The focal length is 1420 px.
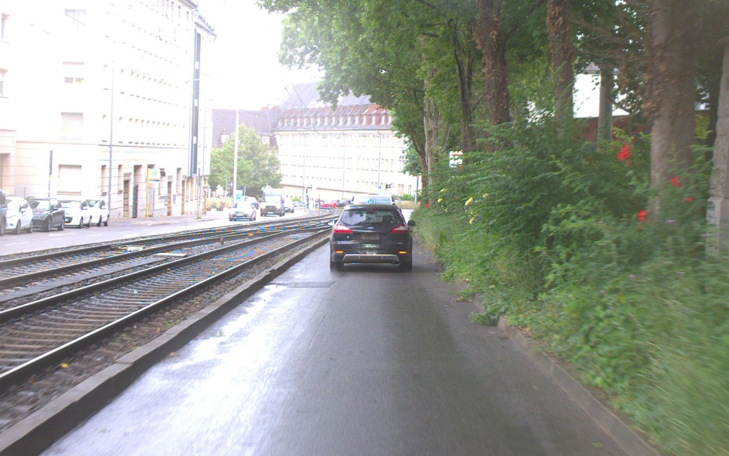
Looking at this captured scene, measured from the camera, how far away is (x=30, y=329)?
16959mm

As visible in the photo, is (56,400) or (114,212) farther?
(114,212)

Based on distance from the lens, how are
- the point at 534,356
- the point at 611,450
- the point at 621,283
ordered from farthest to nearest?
the point at 534,356 > the point at 621,283 > the point at 611,450

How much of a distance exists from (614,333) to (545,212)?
862cm

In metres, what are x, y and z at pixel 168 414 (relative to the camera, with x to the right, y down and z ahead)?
(-1.42, 1.35, 10.35)

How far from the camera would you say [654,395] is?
9.66 meters

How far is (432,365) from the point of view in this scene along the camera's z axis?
13.4m

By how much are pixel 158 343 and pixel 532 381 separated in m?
4.20

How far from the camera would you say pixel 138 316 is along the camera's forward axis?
1954 cm

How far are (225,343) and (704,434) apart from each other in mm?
8671

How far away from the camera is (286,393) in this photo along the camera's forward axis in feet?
37.1

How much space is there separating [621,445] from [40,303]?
1296 cm

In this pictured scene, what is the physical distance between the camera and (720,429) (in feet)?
22.1

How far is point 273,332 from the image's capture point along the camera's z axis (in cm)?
1658

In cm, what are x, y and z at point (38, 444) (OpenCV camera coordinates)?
(-188, 124, 822)

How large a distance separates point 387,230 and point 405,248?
1.83 feet

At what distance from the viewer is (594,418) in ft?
32.8

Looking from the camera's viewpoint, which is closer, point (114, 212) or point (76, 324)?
point (76, 324)

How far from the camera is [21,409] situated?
1065 centimetres

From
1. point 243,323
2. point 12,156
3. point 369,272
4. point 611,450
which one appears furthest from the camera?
point 12,156

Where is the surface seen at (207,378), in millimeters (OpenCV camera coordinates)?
(-1335, 1274, 12124)

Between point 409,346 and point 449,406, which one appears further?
point 409,346

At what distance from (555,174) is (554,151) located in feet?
1.09
